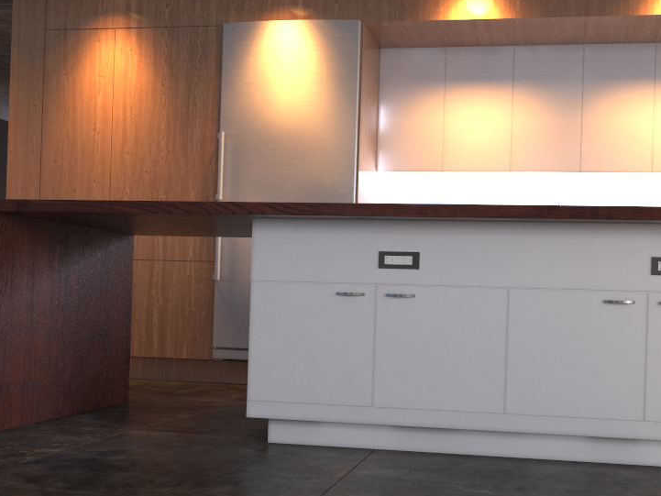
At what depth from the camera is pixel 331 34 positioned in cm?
548

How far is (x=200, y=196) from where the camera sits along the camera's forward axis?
570cm

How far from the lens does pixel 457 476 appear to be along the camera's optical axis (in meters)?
2.70

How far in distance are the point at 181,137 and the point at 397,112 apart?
1.53 meters

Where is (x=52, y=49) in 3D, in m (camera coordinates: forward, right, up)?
(6.06, -1.94, 1.39)

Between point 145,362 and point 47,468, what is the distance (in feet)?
9.92

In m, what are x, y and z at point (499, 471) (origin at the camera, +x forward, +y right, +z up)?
(2.78, 0.59, -0.79)

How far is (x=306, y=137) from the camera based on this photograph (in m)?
5.46

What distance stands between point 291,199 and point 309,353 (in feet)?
7.70

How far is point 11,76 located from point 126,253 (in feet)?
7.69

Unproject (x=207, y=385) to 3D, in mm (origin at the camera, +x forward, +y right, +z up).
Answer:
(5431, -808, -912)

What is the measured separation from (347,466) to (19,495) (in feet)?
3.46

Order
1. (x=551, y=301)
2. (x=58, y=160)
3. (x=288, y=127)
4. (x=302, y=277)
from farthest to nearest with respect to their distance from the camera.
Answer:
(x=58, y=160) > (x=288, y=127) > (x=302, y=277) > (x=551, y=301)

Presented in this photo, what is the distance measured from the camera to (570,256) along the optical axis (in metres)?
3.00

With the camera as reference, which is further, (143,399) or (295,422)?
(143,399)

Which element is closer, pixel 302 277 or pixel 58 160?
pixel 302 277

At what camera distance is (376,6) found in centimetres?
547

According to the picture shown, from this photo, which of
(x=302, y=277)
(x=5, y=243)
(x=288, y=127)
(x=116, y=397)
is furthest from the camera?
(x=288, y=127)

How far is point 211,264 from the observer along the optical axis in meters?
5.64

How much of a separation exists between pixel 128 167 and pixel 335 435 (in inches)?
127

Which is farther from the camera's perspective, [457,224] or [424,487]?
[457,224]

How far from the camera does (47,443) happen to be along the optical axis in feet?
10.6

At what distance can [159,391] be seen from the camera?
506cm
